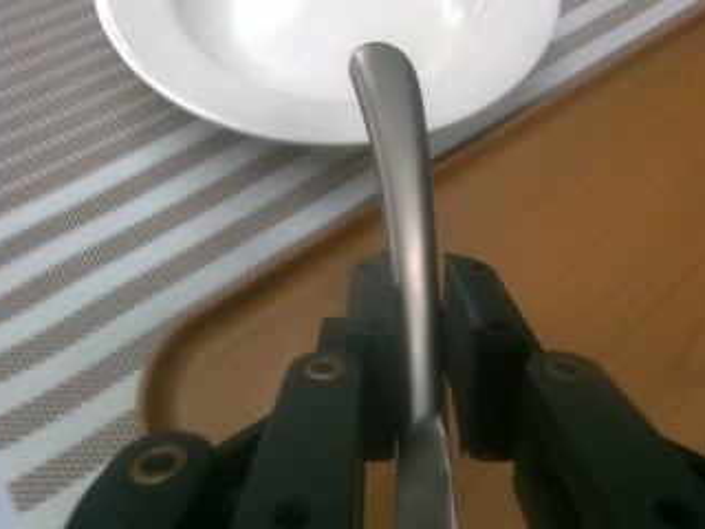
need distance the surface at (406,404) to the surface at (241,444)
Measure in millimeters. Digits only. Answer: 34
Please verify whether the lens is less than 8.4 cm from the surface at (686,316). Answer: no
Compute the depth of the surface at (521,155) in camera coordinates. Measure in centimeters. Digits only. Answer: 21.5
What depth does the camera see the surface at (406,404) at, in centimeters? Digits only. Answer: 8.9
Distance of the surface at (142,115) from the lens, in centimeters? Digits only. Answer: 22.5
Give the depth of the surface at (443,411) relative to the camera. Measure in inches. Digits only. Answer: 3.6
